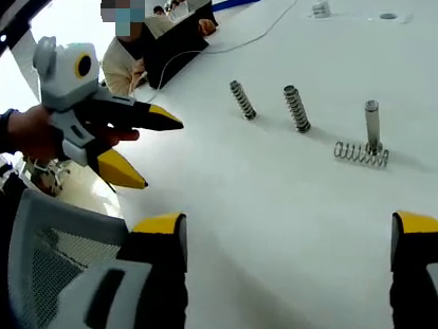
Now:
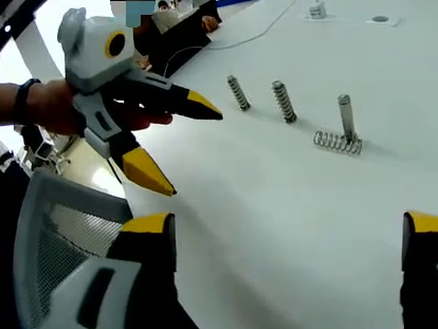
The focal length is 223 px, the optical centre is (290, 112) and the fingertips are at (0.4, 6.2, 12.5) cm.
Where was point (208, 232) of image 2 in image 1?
[218, 243]
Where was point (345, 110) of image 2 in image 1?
[371, 118]
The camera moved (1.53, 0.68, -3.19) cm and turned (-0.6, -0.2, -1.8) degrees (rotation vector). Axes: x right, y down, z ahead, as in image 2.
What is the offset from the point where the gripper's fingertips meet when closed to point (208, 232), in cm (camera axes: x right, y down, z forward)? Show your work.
In image 1: (218, 243)
Lens distortion: too large to triangulate
Depth by eye ≈ 19.2 cm
Right of the camera ≈ -8.2 cm
Down from the camera ≈ 12.2 cm
Offset = (right, down, depth) − fingertips = (-8.2, 12.2, 19.2) − (0.4, 6.2, 12.5) = (-8.6, 6.0, 6.7) cm
Is that point where the fingertips would close? no
